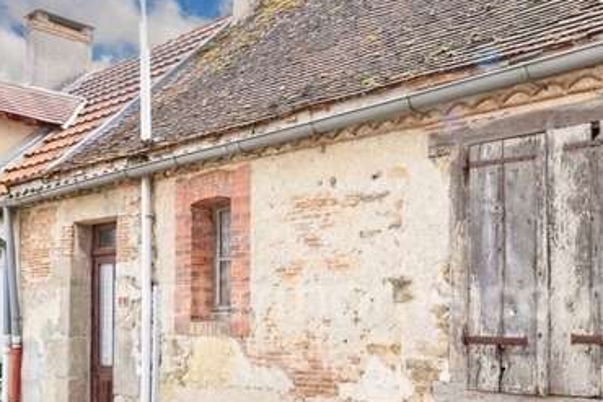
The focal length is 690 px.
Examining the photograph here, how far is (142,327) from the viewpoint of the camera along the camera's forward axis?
26.1ft

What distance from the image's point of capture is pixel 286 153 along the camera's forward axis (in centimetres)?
670

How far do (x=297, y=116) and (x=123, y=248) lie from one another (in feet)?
10.5

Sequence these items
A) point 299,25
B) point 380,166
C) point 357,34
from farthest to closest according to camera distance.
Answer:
1. point 299,25
2. point 357,34
3. point 380,166

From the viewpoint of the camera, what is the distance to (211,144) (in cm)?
711

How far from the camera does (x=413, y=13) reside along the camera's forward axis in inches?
293

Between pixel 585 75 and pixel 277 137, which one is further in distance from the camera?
pixel 277 137

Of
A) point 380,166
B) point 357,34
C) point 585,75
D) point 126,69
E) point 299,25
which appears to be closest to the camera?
point 585,75

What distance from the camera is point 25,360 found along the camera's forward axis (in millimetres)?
9875

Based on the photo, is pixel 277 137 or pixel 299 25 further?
pixel 299 25

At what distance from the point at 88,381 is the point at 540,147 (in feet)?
22.3

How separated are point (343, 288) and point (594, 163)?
2416 mm

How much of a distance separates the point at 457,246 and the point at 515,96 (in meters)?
1.22

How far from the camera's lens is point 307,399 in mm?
6287

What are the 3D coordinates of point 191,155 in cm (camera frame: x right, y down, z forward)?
(-111, -46, 724)

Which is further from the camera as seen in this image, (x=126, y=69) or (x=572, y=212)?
(x=126, y=69)

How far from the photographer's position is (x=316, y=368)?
20.4 ft

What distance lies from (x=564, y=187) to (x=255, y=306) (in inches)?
131

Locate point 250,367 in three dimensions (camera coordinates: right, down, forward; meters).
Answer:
(-0.50, 1.66, 6.85)

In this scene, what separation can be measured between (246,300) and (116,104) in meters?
5.38

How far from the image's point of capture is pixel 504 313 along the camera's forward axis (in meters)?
5.03

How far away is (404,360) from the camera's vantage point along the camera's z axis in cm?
558

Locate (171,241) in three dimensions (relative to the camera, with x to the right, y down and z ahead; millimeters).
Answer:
(-1415, 463, 7782)
